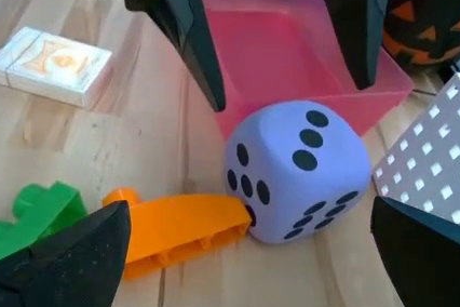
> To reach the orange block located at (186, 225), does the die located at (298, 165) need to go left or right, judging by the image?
Left
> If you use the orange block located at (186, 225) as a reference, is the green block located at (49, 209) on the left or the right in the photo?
Left
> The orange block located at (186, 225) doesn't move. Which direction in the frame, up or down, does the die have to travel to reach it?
Down
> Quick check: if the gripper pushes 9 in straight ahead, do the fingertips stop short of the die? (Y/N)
N
